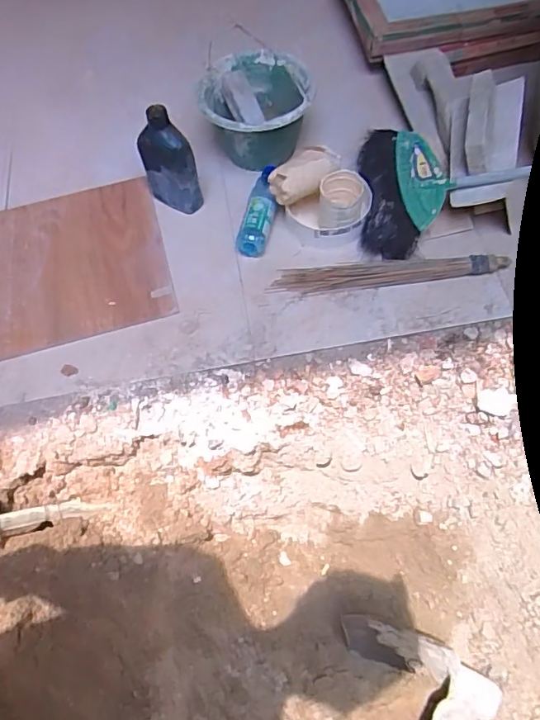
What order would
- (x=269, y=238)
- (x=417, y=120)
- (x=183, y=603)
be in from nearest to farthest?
(x=183, y=603) < (x=269, y=238) < (x=417, y=120)

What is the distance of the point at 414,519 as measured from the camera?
847 millimetres

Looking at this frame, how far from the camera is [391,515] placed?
858mm

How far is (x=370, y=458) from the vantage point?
2.793 feet

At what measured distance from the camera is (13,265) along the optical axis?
1082mm

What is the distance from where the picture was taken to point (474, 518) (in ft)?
2.659

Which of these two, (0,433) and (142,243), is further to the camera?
(142,243)

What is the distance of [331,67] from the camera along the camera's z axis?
132.6 centimetres

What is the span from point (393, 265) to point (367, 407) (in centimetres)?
28.9

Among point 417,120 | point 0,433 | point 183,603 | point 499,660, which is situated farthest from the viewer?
point 417,120

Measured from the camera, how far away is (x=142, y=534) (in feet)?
2.822

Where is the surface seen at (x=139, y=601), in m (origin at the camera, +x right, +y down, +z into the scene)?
(-0.199, 0.368, 0.804)

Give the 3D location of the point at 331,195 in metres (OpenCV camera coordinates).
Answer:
(0.117, -0.314, 1.006)

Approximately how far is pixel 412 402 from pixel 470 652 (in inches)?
15.09

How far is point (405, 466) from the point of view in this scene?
84.5 centimetres

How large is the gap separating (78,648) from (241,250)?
72.1cm

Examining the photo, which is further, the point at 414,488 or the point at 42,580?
the point at 414,488

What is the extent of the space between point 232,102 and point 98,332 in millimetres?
575

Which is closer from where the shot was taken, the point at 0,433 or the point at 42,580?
the point at 42,580

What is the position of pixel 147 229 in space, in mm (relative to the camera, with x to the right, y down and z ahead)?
(-254, -269, 1092)

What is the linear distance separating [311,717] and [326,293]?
689 millimetres

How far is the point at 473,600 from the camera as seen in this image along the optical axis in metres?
0.793

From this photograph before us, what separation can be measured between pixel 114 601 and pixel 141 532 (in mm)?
112
